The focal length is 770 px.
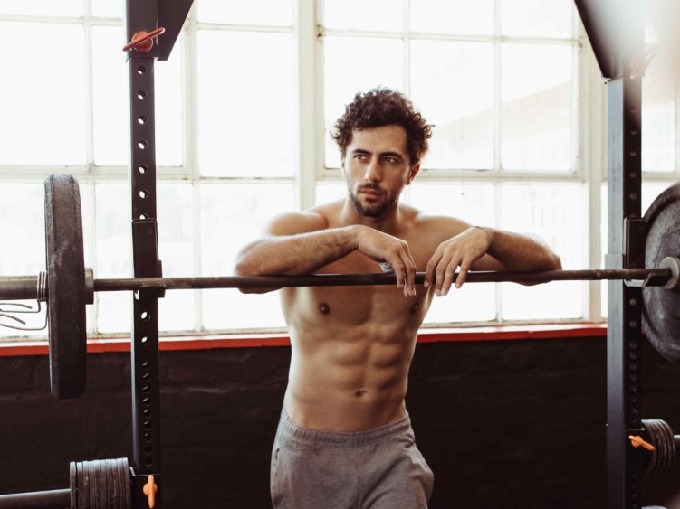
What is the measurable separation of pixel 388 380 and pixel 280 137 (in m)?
1.07

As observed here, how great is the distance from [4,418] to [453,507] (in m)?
1.57

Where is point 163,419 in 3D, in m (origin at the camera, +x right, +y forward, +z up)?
(-0.59, 2.54, -0.55)

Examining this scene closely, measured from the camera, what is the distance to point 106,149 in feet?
8.57

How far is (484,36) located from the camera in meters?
2.95

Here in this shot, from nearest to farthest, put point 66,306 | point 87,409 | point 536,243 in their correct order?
point 66,306 < point 536,243 < point 87,409

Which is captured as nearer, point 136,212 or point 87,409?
point 136,212

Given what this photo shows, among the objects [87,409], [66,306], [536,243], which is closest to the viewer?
[66,306]

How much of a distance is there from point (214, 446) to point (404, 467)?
0.82 metres

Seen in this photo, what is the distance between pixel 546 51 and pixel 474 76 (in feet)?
1.06

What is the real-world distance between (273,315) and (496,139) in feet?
3.52

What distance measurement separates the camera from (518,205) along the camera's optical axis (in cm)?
297

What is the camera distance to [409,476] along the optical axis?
79.0 inches

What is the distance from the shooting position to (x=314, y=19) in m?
2.76

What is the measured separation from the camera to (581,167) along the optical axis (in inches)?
119

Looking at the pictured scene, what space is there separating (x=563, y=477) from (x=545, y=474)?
0.07 meters

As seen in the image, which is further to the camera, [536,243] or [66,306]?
[536,243]

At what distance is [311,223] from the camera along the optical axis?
2128 millimetres

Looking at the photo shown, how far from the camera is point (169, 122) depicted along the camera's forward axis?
2675 mm

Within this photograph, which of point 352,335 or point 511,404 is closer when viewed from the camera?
point 352,335

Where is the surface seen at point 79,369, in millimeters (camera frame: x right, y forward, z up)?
(-443, 1297, -195)

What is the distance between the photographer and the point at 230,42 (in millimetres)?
2720

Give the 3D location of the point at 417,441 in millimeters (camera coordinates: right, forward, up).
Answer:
(276, 2730, -666)
